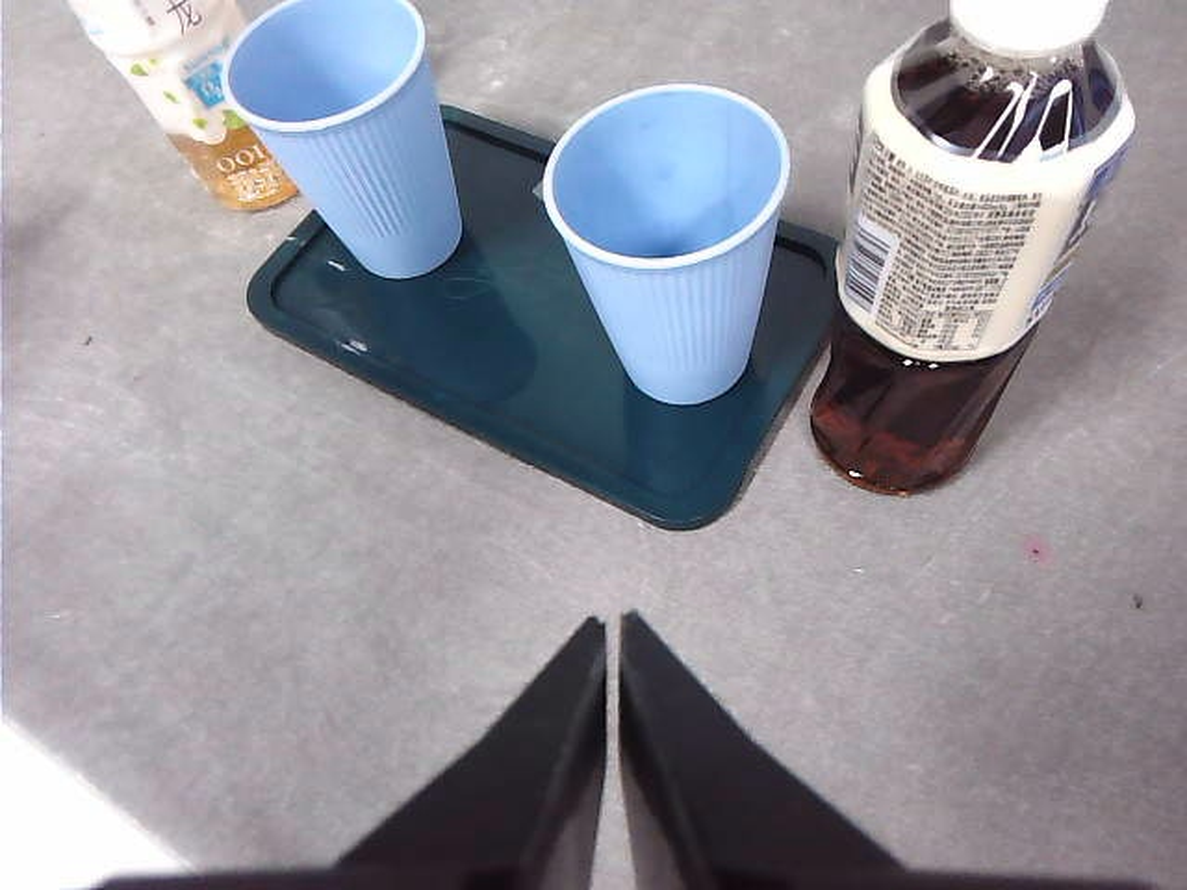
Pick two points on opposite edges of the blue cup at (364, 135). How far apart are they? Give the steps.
Real size: about 7.0 cm
Opposite edges: (273, 153), (440, 121)
Size in pixels = sqrt((440 - 273)^2 + (153 - 121)^2) = 170 px
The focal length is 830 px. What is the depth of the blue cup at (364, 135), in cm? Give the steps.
Distance = focal length * real size / size in pixels = 830 * 7.0 / 170 = 34.2 cm
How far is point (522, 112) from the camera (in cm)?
47.0
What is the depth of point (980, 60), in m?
0.186
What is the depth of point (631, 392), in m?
0.372
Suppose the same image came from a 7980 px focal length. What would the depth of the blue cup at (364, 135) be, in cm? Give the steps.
Distance = focal length * real size / size in pixels = 7980 * 7.0 / 170 = 328.6 cm
